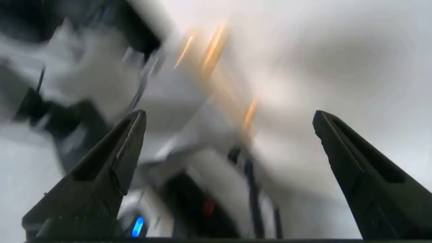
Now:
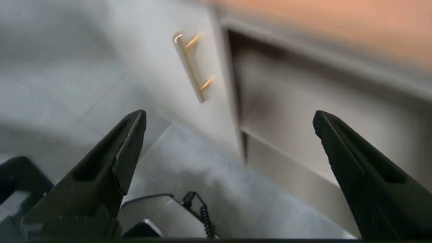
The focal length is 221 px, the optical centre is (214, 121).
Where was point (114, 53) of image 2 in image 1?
out of view
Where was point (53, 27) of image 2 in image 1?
out of view
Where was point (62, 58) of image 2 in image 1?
out of view
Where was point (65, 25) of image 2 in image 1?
out of view
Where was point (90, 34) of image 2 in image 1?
out of view
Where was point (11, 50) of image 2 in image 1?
out of view
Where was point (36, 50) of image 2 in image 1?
out of view
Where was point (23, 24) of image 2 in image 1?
out of view
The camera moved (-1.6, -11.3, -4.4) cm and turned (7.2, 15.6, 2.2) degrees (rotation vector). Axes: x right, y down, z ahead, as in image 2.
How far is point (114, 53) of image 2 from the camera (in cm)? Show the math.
In image 1: out of view, so can't triangulate
Depth: about 66.4 cm
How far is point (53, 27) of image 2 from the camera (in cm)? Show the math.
In image 1: out of view, so can't triangulate
Depth: about 51.9 cm
